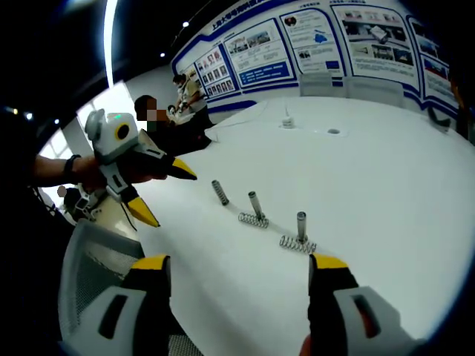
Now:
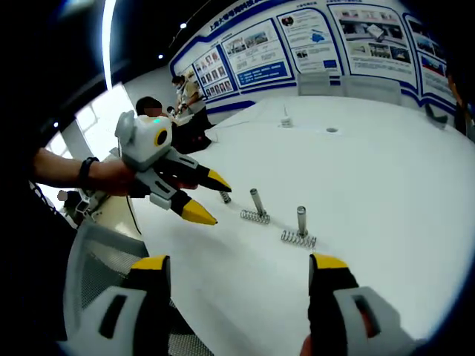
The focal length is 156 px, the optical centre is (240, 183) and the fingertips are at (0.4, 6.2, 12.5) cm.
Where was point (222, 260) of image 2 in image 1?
[221, 262]
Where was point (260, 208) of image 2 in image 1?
[259, 212]
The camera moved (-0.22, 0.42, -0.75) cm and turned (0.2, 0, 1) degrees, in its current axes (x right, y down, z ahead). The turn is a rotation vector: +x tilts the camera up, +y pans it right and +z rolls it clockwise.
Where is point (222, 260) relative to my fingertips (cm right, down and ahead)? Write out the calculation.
Match in image 1: (221, 262)
Lens distortion: small
Corrected for the turn = (221, 262) rotated by (-0.2, 0, -1) degrees = (222, 263)
Shift in y = 263 - 260 = 3 px, too small to triangulate
Depth by eye ≈ 22.4 cm
Right of the camera ≈ -2.8 cm
Down from the camera ≈ 12.1 cm
Offset = (right, down, depth) - fingertips = (-2.8, 12.1, 22.4) - (0.4, 6.2, 12.5) = (-3.2, 5.9, 9.9) cm
If I closed now, would that point be between the fingertips? no
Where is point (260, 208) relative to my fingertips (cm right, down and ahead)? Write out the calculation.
Match in image 1: (259, 212)
Lens distortion: small
Corrected for the turn = (259, 212) rotated by (-0.2, 0, -1) degrees = (260, 212)
Shift in y = 212 - 208 = 4 px, too small to triangulate
Depth by eye ≈ 26.0 cm
Right of the camera ≈ 3.5 cm
Down from the camera ≈ 4.2 cm
Offset = (right, down, depth) - fingertips = (3.5, 4.2, 26.0) - (0.4, 6.2, 12.5) = (3.1, -2.0, 13.5) cm
If I closed now, would that point be between the fingertips? no
